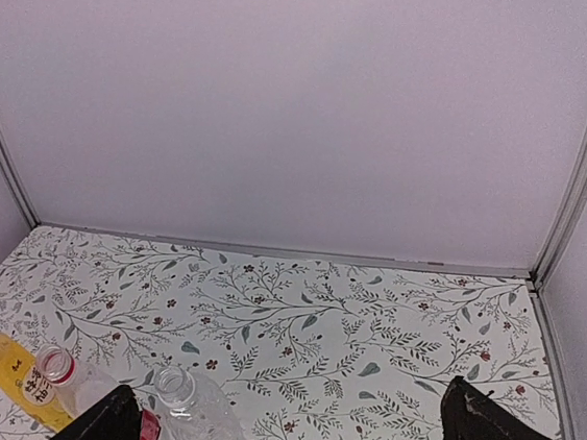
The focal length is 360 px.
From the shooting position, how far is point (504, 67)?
393 mm

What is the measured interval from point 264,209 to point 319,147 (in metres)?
0.155

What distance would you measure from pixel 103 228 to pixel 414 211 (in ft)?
2.181

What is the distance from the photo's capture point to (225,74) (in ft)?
1.585

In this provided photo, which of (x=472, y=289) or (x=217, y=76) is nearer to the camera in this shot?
(x=217, y=76)

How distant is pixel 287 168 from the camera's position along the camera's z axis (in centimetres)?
55.8

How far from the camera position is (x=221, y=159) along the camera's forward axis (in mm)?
570

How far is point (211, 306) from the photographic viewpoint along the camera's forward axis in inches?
21.49

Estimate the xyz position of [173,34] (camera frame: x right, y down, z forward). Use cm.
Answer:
(-17.5, -27.4, 45.6)

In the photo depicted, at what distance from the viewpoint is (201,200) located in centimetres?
63.1

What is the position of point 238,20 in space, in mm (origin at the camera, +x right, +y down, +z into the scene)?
(-74, -274, 432)

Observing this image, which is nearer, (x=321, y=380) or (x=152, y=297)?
(x=321, y=380)

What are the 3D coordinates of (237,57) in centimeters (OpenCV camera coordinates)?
(-7.9, -23.0, 46.5)

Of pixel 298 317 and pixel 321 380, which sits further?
pixel 298 317

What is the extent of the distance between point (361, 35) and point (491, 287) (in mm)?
448

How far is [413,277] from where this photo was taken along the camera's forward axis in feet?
1.865

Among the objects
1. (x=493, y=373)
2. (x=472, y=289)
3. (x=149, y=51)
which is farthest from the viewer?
(x=472, y=289)

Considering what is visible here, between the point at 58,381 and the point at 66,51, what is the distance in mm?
553

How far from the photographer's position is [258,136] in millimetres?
535

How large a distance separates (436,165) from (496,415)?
48.3 cm

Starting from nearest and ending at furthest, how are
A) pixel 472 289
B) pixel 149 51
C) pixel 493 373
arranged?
pixel 493 373 → pixel 149 51 → pixel 472 289

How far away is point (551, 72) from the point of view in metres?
0.375

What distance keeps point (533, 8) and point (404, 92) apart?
0.224 meters
